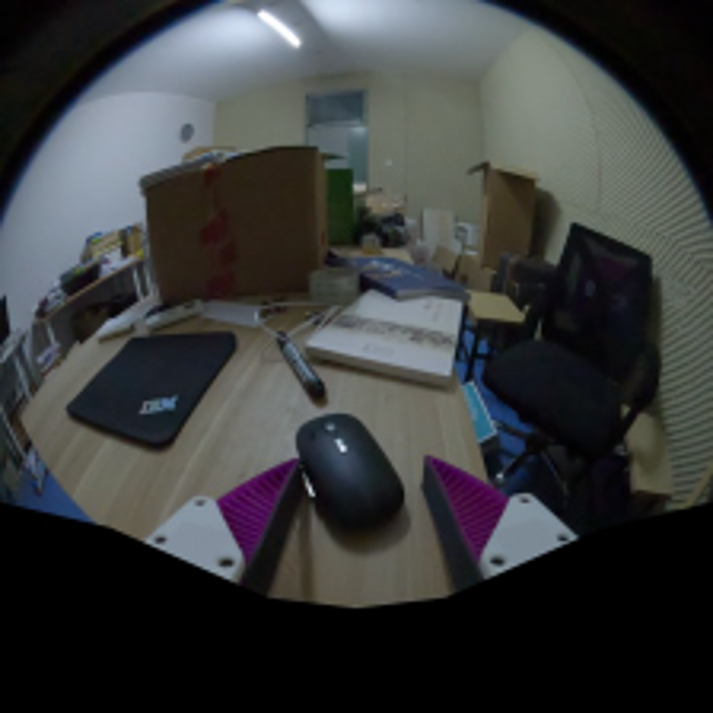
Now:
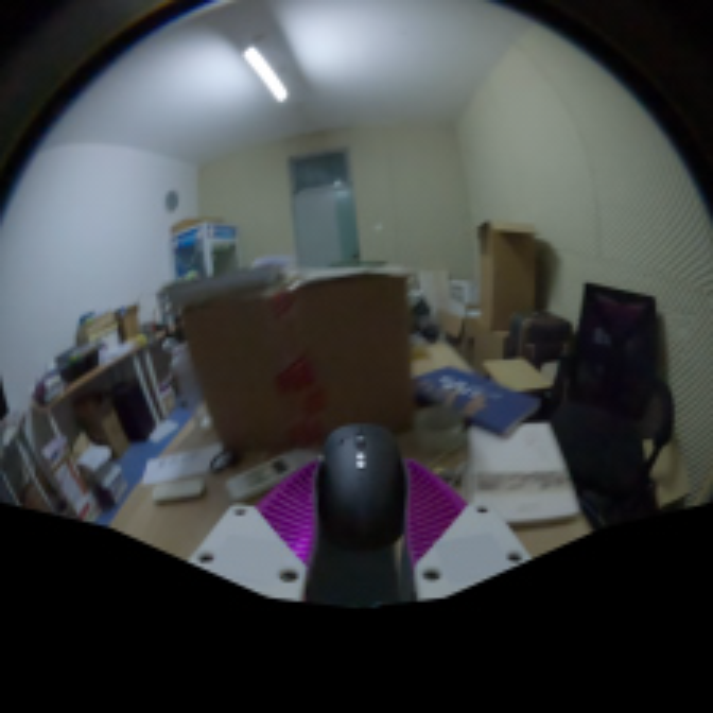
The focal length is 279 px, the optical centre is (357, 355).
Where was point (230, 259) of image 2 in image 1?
hidden
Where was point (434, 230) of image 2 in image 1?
[445, 172]
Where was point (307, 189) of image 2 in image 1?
[321, 123]
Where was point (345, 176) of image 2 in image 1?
[361, 114]
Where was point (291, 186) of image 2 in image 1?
[306, 119]
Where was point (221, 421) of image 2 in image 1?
[161, 278]
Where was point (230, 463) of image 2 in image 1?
[159, 308]
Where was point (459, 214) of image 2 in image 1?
[473, 162]
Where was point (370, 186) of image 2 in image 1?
[385, 124]
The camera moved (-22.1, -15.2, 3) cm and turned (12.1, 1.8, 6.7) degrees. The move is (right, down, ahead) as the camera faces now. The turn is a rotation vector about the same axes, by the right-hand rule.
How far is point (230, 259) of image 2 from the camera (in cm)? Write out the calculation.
Same point in image 1: hidden, so can't triangulate
Estimated depth ≈ 345.8 cm
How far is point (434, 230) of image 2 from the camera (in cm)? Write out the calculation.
Same point in image 1: (445, 172)
Lens distortion: too large to triangulate
Estimated depth ≈ 326.5 cm
